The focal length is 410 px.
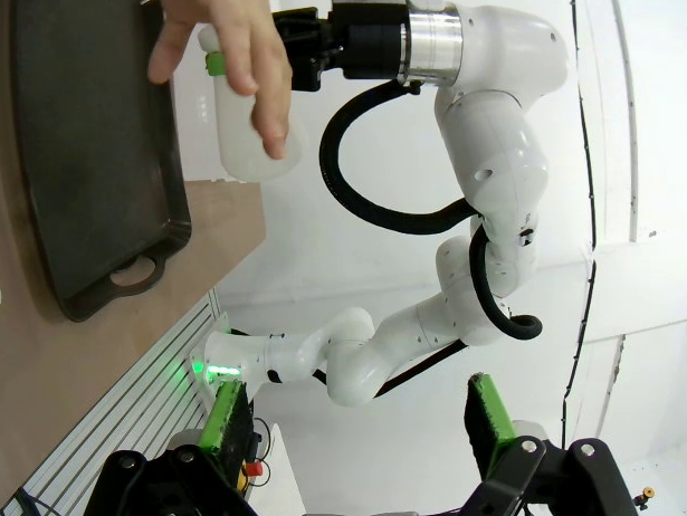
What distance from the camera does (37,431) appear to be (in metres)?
0.25

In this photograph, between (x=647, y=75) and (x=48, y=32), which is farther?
(x=647, y=75)

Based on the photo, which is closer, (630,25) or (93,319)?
(93,319)

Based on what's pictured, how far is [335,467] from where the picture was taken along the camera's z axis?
2031 mm

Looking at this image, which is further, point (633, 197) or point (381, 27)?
point (633, 197)

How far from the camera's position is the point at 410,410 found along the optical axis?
1.91 metres

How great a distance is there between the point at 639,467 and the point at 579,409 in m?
1.13

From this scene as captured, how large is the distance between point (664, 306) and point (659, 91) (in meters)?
1.19

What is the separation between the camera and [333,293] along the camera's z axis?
71.30 inches

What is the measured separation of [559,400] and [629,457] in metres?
1.13

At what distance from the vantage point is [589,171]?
1.56m

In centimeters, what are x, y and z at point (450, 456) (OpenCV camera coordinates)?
(59.7, 110.3, 201.6)

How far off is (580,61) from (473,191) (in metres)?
1.69

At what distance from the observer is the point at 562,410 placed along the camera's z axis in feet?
6.34

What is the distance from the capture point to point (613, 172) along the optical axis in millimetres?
1615

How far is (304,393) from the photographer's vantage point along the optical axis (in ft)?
6.16

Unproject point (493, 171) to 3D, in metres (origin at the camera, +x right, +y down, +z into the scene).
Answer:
(0.141, -0.082, 0.358)
